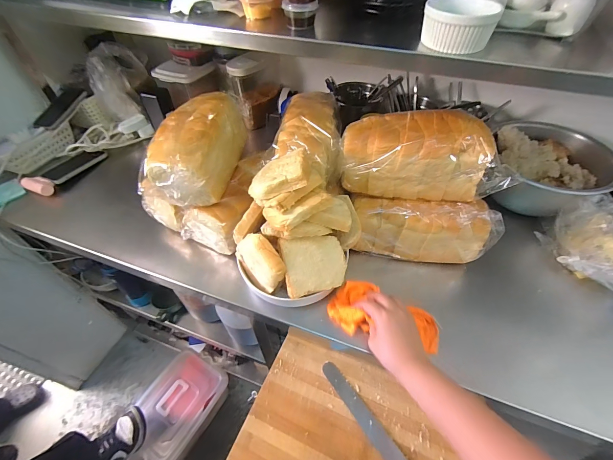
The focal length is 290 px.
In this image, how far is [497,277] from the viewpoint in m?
0.70

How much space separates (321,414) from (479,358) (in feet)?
1.69

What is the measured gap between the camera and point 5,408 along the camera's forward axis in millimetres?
1158

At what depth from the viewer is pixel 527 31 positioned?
43.4 cm

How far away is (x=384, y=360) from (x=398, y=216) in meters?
0.23

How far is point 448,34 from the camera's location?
0.38 metres

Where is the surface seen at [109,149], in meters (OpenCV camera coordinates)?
(-0.536, -0.219, 0.803)

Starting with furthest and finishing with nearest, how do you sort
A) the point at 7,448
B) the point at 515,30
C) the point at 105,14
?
the point at 7,448, the point at 105,14, the point at 515,30

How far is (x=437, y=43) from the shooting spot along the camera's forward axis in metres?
0.40

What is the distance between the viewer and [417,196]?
0.51 meters

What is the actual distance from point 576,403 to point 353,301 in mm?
573

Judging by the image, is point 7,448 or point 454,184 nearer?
point 454,184

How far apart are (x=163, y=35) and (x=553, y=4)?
64.1 cm

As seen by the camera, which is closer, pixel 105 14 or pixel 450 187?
pixel 450 187

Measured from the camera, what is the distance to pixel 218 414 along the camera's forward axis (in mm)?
1187

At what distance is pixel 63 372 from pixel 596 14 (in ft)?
5.90

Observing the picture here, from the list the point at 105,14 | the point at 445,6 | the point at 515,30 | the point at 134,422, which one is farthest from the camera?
the point at 134,422

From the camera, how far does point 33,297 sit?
0.97 m

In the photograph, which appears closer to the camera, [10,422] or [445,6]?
[445,6]

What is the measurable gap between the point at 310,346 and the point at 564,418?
0.60 meters

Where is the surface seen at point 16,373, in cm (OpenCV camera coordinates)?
(-122.7, 60.6, 125.6)

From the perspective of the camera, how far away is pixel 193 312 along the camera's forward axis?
2.863ft

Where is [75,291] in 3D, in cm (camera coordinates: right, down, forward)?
(-83.6, 22.4, 107.3)
